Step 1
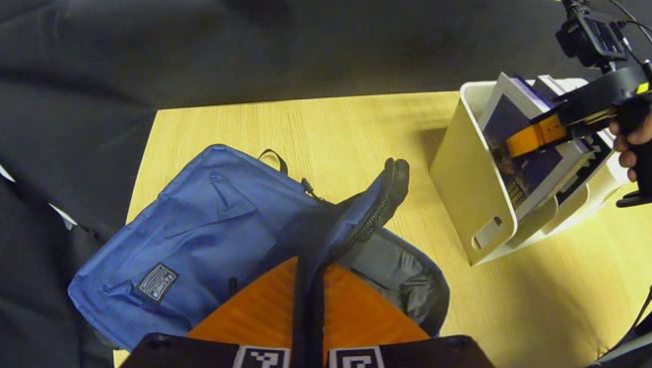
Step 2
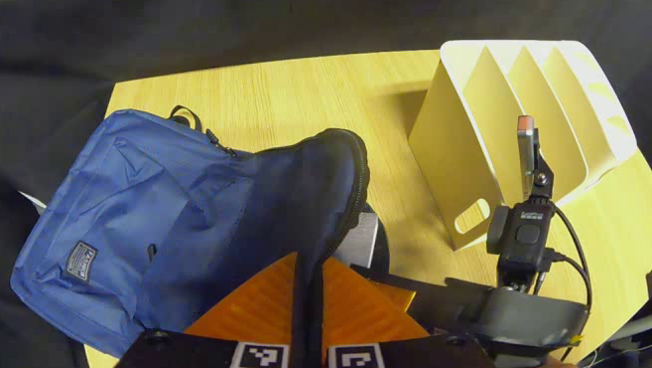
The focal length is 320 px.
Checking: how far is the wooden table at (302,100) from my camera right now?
About 20.5 inches.
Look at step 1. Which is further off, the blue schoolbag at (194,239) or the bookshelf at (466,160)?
The bookshelf.
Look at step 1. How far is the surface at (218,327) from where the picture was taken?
About 3.6 inches.
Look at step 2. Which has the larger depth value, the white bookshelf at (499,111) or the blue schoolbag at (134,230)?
The white bookshelf.
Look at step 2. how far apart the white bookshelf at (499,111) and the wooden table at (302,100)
About 12.5 inches.
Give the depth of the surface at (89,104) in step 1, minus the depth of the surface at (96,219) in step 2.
7.0 inches.
